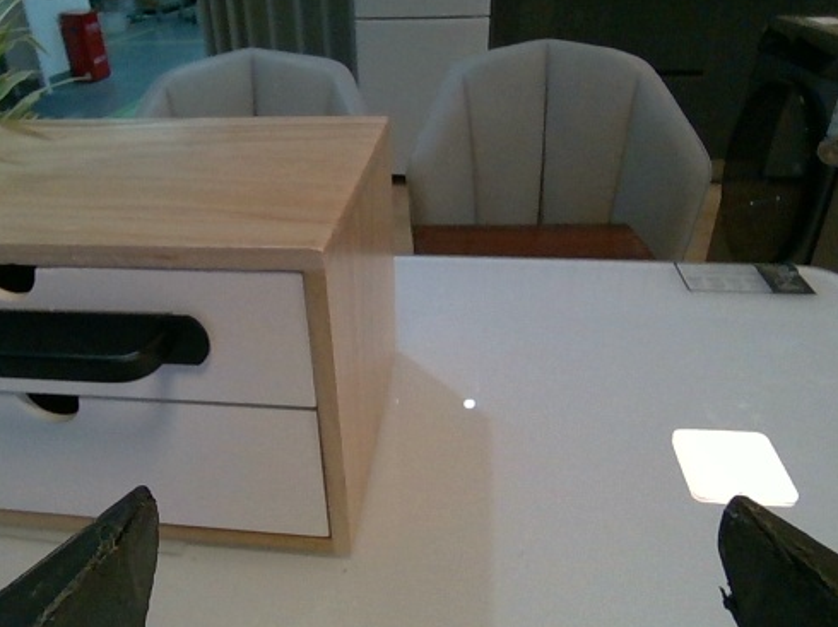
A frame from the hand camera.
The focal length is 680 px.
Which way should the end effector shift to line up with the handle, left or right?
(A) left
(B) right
A
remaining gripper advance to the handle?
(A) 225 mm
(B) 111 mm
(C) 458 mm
A
